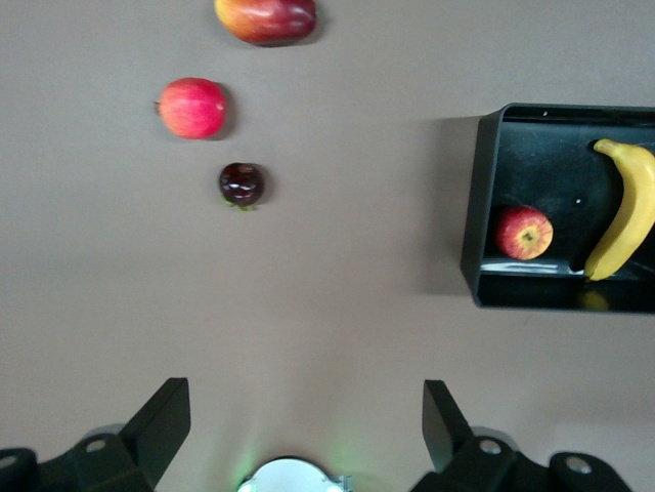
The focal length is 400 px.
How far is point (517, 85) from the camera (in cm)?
51.0
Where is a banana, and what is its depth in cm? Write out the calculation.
Position in the image: (630, 226)
Edges: (617, 270), (627, 144)
Size in the image = sqrt((627 - 617)**2 + (270 - 144)**2) = 126 px
Physical size ~ 16.6 cm
Distance from the camera = focal length * physical size / size in the image = 400 * 16.6 / 126 = 52.7 cm
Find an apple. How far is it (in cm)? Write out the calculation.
Position in the image: (524, 231)
Edges: (524, 206), (524, 259)
Size in the image = 259 - 206 = 53 px
Physical size ~ 6.8 cm
Distance from the camera = focal length * physical size / size in the image = 400 * 6.8 / 53 = 51.3 cm
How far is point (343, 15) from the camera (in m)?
0.495
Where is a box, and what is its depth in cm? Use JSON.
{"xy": [537, 161], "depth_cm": 53.6}
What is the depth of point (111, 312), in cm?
63.5
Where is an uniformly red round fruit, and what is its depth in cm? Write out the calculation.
Position in the image: (191, 103)
Edges: (158, 108), (224, 108)
Size in the image = 224 - 158 = 66 px
Physical size ~ 7.9 cm
Distance from the camera = focal length * physical size / size in the image = 400 * 7.9 / 66 = 47.9 cm
